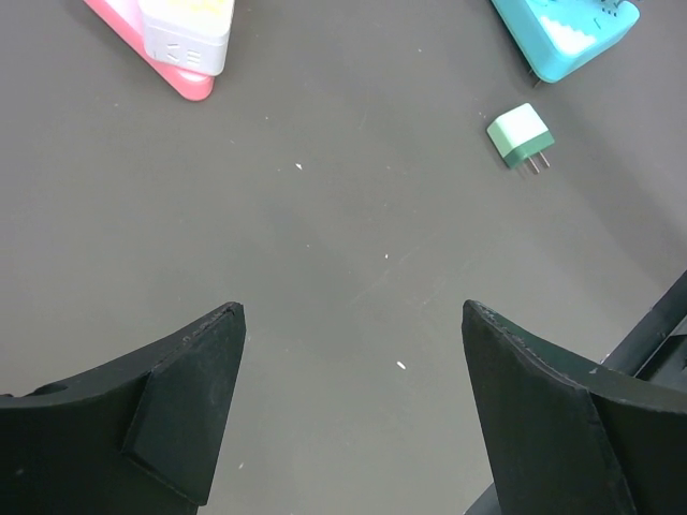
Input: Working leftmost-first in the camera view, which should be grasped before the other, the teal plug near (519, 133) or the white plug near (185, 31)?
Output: the white plug
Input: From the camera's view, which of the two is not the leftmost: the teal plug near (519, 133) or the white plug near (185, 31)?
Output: the teal plug
